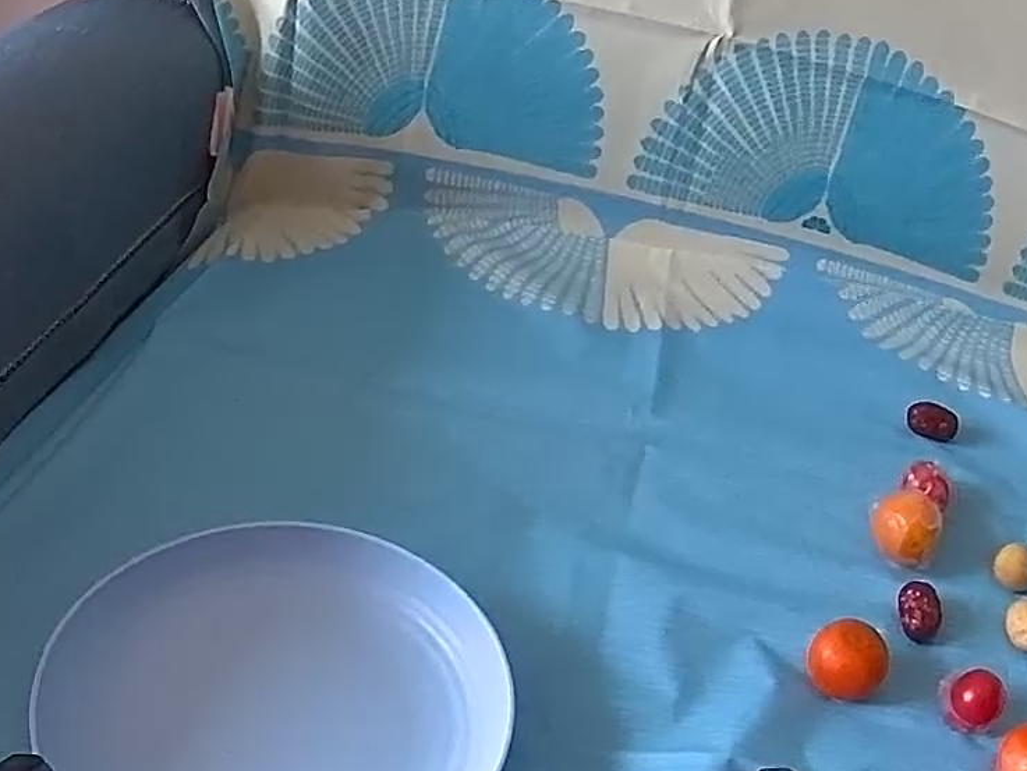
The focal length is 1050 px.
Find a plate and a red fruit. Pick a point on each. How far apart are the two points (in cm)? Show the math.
Plate: pixel (268, 714), depth ≈ 43.2 cm
Red fruit: pixel (917, 601), depth ≈ 46.6 cm
Offset in the image plane ≈ 31.1 cm
Depth offset = 46.6 − 43.2 = 3.4 cm
Straight-line distance = √(offset in the image plane² + depth offset²) = √(31.1² + 3.4²) = 31.3 cm
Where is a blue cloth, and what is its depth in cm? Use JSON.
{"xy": [647, 501], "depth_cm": 54.1}
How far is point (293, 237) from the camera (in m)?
0.740
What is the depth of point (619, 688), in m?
0.450
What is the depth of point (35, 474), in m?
0.525
